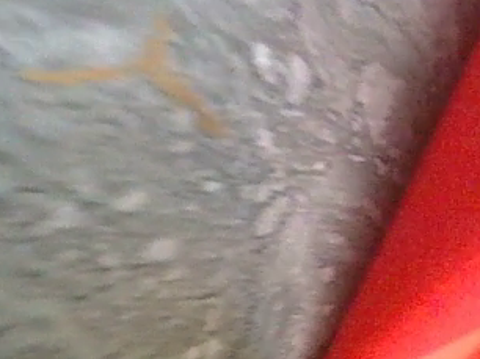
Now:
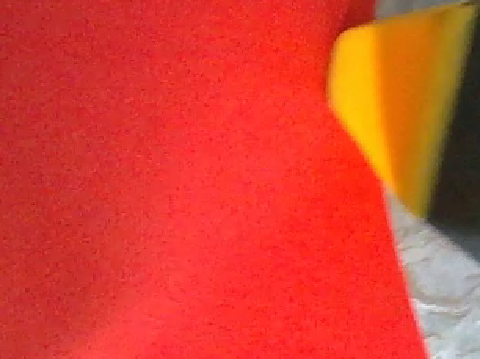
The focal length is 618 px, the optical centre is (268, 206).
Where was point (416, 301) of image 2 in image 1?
out of view
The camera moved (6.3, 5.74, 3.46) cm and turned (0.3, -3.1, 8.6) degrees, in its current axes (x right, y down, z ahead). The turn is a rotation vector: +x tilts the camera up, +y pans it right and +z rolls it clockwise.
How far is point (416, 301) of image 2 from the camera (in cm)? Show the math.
In image 1: out of view, so can't triangulate
Depth ≈ 17.9 cm
